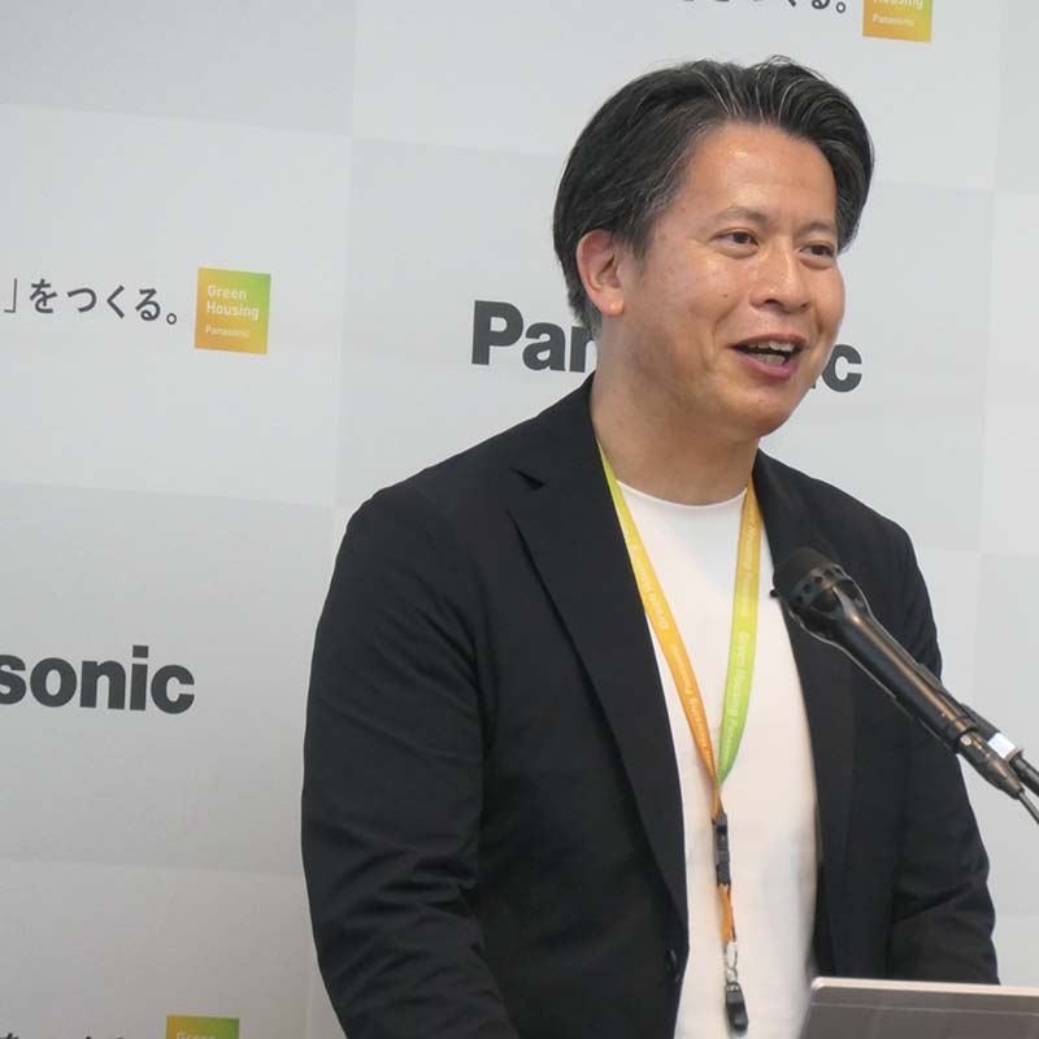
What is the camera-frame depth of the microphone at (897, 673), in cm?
828.0
